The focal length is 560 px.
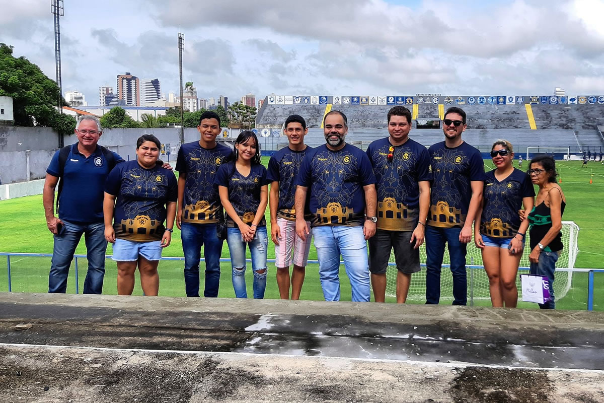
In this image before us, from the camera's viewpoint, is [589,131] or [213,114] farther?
[589,131]

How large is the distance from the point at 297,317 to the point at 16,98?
41.0 metres

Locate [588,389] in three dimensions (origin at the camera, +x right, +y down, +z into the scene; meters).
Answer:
(1.50, 0.98, 2.91)

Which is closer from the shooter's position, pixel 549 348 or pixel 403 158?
pixel 549 348

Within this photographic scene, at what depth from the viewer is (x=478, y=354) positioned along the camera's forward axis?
3381 mm

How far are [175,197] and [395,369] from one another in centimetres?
313

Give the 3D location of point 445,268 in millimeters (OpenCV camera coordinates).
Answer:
(1958, 909, 7594)

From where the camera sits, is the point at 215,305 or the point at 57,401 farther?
the point at 215,305

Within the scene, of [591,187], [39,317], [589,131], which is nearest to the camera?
[39,317]

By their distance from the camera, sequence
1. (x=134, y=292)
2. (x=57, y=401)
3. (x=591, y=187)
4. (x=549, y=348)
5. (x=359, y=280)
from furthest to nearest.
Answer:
(x=591, y=187)
(x=134, y=292)
(x=359, y=280)
(x=549, y=348)
(x=57, y=401)

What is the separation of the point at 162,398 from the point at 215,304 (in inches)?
68.1

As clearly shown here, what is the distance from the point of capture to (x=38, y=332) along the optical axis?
384cm

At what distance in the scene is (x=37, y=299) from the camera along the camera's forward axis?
4742mm

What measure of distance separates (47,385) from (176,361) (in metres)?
0.69

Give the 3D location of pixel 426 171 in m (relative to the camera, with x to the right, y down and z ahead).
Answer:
(1.14, -0.28, 5.10)

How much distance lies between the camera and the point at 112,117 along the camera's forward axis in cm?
7144

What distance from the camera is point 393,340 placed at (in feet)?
11.9

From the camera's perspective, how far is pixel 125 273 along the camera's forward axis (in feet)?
17.6

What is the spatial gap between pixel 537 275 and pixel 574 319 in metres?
1.27

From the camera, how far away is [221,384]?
295 centimetres

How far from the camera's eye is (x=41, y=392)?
289 centimetres

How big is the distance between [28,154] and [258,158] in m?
28.4

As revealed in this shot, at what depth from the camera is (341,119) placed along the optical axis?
5.00m
